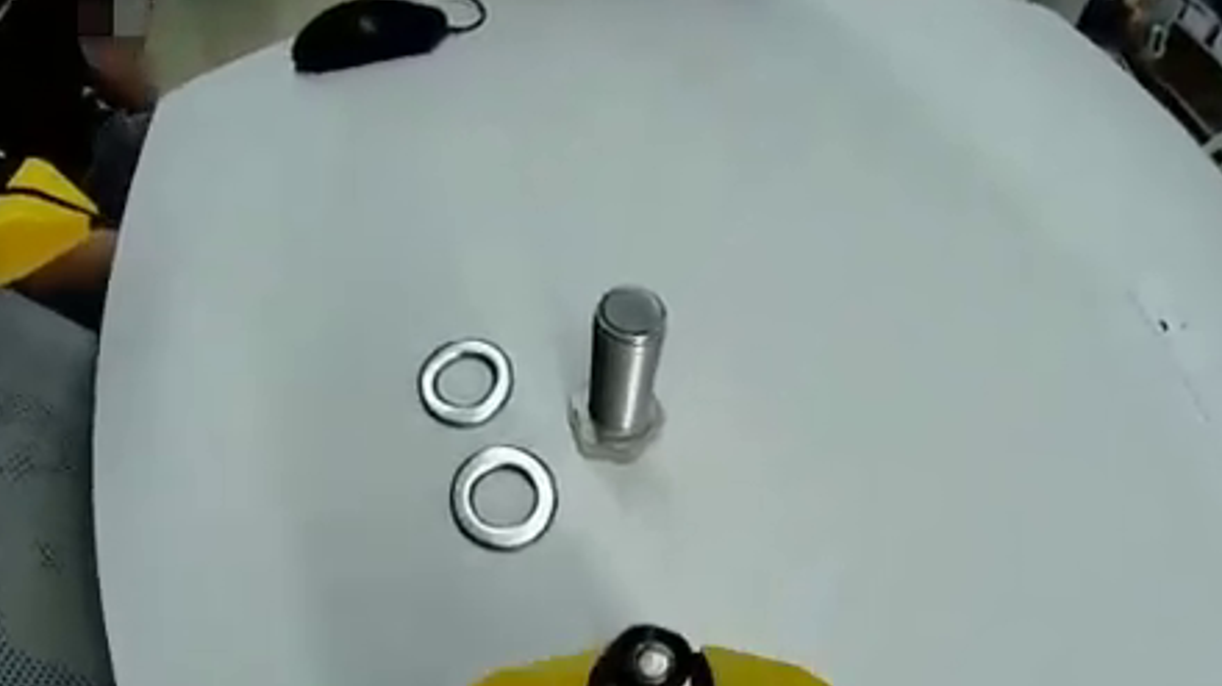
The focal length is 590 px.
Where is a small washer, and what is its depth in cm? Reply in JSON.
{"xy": [498, 456], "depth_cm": 19.9}
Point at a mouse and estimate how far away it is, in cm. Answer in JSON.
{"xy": [362, 31], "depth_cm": 30.6}
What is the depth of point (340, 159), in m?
0.272
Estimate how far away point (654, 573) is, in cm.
18.4
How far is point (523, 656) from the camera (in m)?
0.168
